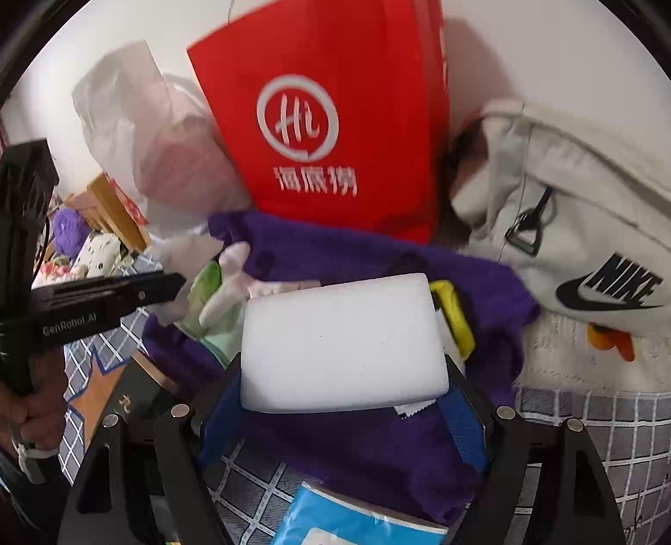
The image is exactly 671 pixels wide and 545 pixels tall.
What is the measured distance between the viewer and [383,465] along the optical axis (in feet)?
0.48

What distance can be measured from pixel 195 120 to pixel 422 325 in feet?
1.34

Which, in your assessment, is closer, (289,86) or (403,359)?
(403,359)

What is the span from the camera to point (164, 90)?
21.9cm

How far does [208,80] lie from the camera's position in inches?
7.92

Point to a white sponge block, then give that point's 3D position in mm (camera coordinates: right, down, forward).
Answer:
[342, 342], at (3, 26, 97)

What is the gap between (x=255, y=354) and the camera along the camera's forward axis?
102 millimetres

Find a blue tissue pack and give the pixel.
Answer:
[351, 524]

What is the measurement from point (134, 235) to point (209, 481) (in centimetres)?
90.8

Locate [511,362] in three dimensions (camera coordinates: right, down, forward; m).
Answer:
(0.129, 0.065, 0.156)

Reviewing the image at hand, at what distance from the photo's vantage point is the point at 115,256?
0.88 metres

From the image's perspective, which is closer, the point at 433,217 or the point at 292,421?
the point at 292,421

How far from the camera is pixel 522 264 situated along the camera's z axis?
0.19 m

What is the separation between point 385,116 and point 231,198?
9.62 inches

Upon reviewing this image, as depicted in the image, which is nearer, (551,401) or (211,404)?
(211,404)

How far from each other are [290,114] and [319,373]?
21.3 centimetres

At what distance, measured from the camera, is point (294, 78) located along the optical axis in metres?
0.17

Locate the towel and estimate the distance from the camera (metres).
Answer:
(372, 256), 0.263 metres

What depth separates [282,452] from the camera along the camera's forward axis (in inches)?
5.82

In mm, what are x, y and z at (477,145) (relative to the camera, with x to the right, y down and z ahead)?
(134, -124, 207)
